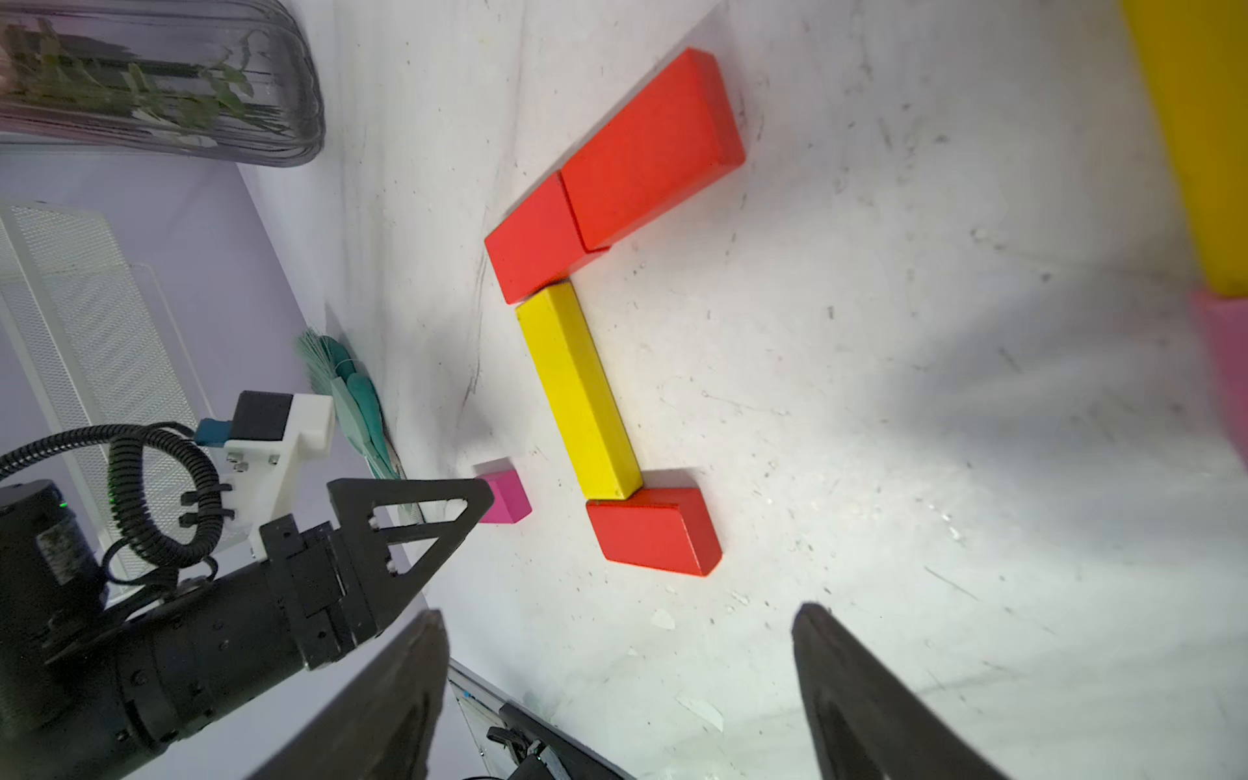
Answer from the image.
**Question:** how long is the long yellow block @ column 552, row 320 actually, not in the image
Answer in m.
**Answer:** 0.089 m end to end.

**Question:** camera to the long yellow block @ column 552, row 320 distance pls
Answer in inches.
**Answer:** Roughly 7.2 in from the viewpoint.

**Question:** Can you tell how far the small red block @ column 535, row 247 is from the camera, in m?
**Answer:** Estimated at 0.175 m.

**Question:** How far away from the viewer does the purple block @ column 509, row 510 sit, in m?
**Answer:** That's 0.271 m.

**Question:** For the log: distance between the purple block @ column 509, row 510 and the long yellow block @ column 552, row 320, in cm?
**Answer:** Close to 13.8 cm.

